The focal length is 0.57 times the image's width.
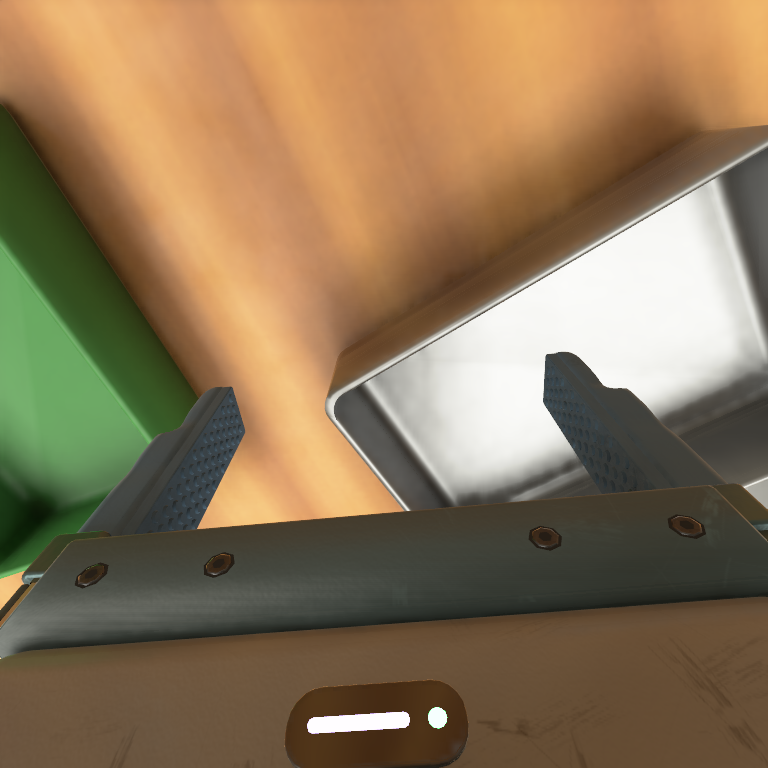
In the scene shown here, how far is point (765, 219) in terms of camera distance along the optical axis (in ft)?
0.577

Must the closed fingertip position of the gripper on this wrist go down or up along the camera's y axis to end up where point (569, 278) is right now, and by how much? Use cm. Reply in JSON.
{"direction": "up", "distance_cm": 5.2}

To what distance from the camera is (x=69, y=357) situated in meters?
0.228

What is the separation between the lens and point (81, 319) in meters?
0.180

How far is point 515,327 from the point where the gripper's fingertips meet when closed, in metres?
0.087

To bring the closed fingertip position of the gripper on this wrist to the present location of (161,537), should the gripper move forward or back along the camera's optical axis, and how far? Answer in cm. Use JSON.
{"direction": "back", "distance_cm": 8.7}

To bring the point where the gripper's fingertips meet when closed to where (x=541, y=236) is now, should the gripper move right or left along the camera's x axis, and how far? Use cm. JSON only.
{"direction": "right", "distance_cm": 6.4}

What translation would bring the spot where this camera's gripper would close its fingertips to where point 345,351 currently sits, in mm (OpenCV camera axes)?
(-21, -19, 55)

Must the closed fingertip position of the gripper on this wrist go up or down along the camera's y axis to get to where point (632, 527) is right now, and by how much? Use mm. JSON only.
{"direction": "down", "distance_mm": 18}

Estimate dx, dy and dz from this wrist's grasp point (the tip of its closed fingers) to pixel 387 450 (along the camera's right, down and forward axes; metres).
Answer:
(0.000, 0.029, 0.058)

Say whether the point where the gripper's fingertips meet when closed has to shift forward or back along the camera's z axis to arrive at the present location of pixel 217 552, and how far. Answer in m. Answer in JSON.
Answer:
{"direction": "back", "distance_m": 0.091}

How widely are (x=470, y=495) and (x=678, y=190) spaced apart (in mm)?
179

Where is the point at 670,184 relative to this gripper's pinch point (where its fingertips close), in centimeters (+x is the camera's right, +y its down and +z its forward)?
(9.5, -7.1, -1.1)

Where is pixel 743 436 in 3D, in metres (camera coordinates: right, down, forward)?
(0.174, 0.025, 0.218)

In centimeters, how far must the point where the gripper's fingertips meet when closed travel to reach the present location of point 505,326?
8.4

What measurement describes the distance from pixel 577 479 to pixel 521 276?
14.2cm

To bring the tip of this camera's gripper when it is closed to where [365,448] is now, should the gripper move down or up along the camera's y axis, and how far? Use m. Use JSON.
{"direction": "down", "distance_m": 0.025}

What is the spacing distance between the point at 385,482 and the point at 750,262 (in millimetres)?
188

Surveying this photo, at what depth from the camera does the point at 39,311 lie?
0.714ft

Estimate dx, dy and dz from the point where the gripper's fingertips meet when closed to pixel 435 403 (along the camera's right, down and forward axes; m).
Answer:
(0.025, 0.007, 0.073)
